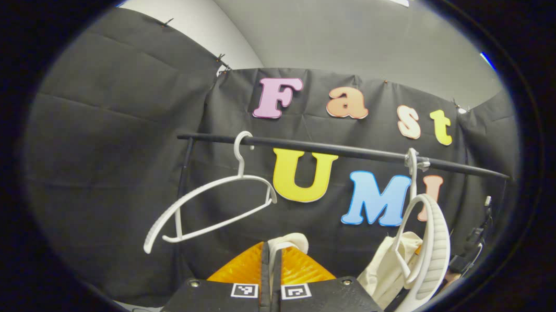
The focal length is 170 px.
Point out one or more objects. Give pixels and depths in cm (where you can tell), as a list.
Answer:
- black rail (333, 149): 27.2 cm
- cream garment (391, 269)

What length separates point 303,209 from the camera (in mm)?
824

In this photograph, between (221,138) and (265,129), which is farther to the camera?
(265,129)

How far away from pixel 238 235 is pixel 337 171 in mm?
685

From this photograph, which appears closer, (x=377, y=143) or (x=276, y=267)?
(x=276, y=267)

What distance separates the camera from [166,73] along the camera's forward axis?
740 millimetres

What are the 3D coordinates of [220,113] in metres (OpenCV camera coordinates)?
(-0.383, -0.325, 1.041)

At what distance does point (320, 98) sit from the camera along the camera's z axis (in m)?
0.985

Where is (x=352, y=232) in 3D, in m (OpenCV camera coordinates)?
(0.405, 0.462, 0.743)

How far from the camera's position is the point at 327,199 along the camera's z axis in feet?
2.673

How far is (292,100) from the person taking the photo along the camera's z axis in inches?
39.93

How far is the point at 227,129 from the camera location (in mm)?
1011

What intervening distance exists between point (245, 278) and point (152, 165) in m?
0.952

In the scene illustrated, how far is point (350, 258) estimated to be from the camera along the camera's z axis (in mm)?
703

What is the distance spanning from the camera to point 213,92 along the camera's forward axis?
3.585ft

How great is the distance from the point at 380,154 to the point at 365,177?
63.8 centimetres

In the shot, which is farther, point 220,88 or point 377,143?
point 220,88

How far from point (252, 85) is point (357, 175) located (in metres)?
0.961
